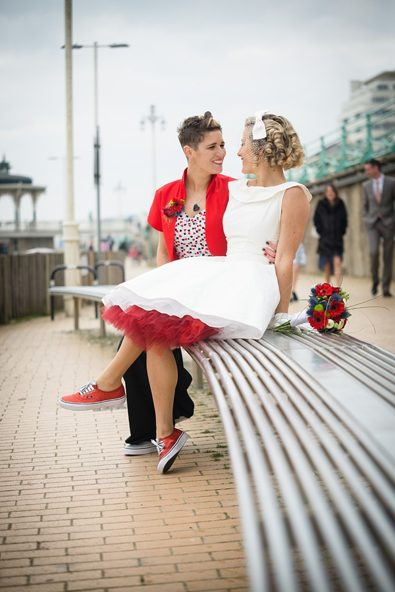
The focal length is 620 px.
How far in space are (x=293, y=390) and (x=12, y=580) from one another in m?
1.30

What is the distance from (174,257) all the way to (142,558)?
88.1 inches

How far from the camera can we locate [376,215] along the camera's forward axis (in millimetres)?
11562

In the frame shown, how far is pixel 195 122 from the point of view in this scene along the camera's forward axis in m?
4.07

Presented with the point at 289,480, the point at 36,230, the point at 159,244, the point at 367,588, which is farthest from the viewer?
the point at 36,230

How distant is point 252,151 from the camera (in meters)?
3.70

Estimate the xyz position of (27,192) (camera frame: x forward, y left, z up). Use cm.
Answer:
(7219, 1980, 1207)

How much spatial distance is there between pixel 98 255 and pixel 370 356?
41.9ft

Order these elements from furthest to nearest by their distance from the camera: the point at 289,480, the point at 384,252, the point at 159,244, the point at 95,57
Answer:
the point at 95,57
the point at 384,252
the point at 159,244
the point at 289,480

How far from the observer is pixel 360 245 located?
17.5 m

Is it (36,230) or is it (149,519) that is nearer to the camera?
(149,519)

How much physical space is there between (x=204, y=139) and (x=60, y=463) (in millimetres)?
2245

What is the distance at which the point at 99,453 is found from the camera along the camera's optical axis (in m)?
3.96

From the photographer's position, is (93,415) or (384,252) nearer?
(93,415)

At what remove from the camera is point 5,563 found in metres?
2.52

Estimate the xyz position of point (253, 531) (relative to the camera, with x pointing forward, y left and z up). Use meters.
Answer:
(1.65, -0.15, -0.63)

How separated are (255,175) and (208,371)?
1592 mm

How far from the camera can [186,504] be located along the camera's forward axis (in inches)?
121

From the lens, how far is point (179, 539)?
2684 millimetres

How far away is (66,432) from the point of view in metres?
4.48

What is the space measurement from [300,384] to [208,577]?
0.81 m

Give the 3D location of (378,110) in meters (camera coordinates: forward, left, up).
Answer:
(15.39, -4.50, 4.61)

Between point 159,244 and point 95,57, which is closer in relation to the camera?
point 159,244
